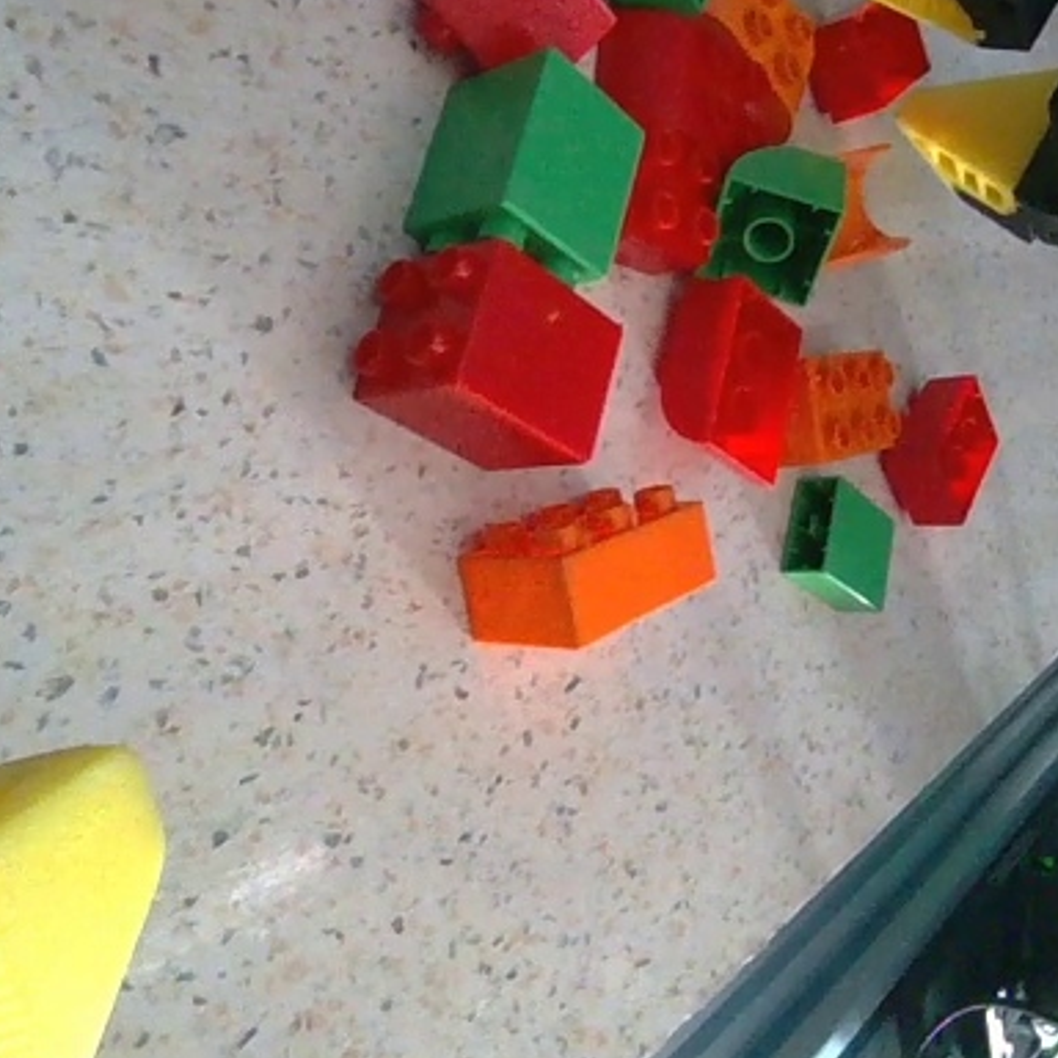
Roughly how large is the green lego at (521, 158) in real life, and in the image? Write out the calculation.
Real size ≈ 4.4 cm
Opposite edges: (432, 136), (633, 186)
Size in pixels = √((633 - 432)² + (186 - 136)²) = 207 px
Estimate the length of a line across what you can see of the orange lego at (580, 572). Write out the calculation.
Real size ≈ 5.5 cm
Opposite edges: (470, 608), (706, 531)
Size in pixels = √((706 - 470)² + (608 - 531)²) = 248 px
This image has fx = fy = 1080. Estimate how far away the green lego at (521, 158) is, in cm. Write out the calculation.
Distance = focal length · real size / size in pixels = 1080 · 4.4 / 207 = 23.0 cm
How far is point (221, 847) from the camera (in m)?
0.18
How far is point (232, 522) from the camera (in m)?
0.19
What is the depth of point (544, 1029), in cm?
23.8
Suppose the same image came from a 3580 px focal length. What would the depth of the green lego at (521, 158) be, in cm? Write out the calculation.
Distance = focal length · real size / size in pixels = 3580 · 4.4 / 207 = 76.1 cm
